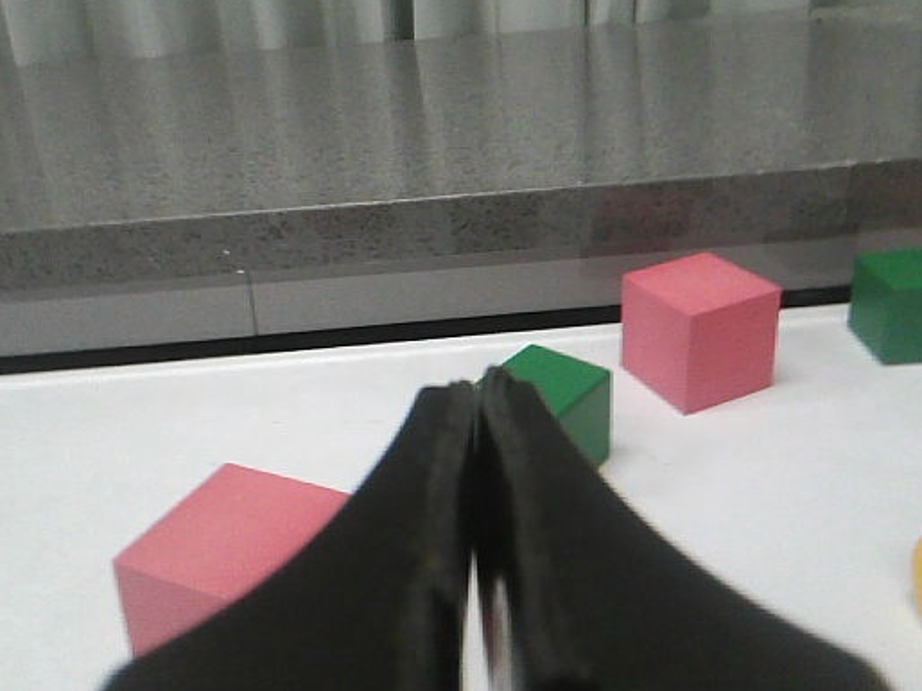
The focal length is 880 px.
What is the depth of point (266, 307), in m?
0.536
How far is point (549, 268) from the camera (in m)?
0.539
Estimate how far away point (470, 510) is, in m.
0.103
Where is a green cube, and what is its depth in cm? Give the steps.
Position in the image: (567, 397)
Edge pixels: (533, 345), (611, 429)
Size in the image = √((611 - 533)² + (429 - 345)²) = 115 px
Physical size ≈ 5.5 cm
Distance = focal length · physical size / size in the image = 880 · 5.5 / 115 = 42.1 cm
